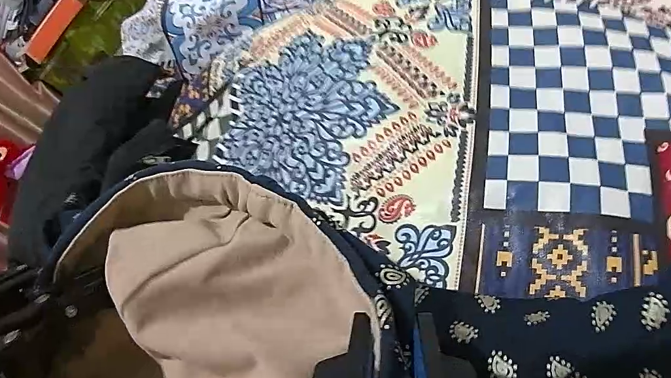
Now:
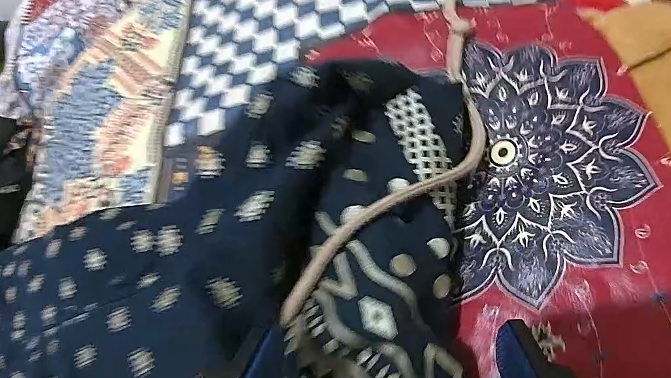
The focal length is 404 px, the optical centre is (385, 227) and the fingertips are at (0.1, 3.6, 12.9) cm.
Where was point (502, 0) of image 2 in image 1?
out of view
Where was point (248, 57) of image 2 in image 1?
[585, 119]
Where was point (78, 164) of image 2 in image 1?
[312, 179]
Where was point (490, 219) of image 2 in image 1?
out of view
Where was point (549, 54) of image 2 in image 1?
out of view
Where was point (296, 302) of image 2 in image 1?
out of view
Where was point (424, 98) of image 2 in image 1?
out of view
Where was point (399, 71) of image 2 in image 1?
out of view
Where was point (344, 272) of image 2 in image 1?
out of view
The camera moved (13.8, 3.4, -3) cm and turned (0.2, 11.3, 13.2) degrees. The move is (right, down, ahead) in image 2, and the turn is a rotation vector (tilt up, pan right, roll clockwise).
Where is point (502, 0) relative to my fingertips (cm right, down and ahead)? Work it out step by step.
In image 1: out of view, so can't triangulate
Depth by eye ~ 20.6 cm
Right of the camera ~ 7.0 cm
Down from the camera ~ -13.6 cm
From the fingertips = (right, down, depth) - fingertips = (7.0, -13.6, 20.6) - (0.1, 3.6, 12.9) = (6.9, -17.2, 7.7) cm
Would the fingertips close on that exact spot? no
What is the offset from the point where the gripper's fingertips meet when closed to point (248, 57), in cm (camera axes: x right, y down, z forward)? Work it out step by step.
In image 1: (585, 119)
Lens distortion: too large to triangulate
Depth by eye ~ 23.0 cm
Right of the camera ~ -8.7 cm
Down from the camera ~ -10.8 cm
From the fingertips = (right, down, depth) - fingertips = (-8.7, -10.8, 23.0) - (0.1, 3.6, 12.9) = (-8.8, -14.4, 10.1) cm
Would the fingertips close on that exact spot? no
